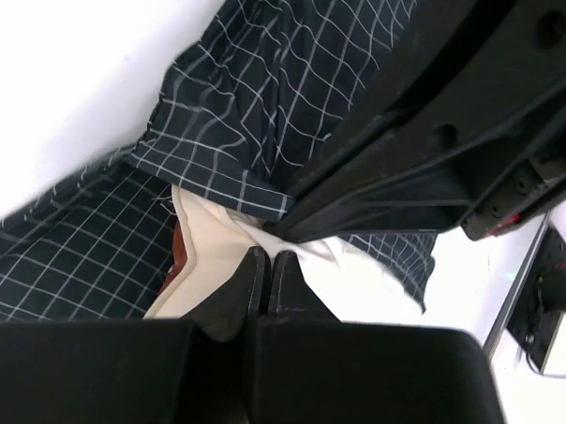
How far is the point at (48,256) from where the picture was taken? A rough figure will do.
About 24 cm.
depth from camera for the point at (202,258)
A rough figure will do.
About 16 cm.
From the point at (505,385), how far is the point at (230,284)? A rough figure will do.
About 56 cm.
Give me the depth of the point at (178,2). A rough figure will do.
About 31 cm.
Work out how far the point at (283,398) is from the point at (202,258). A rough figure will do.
About 14 cm.
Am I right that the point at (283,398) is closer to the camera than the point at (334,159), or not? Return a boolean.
True
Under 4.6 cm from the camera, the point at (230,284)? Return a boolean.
False
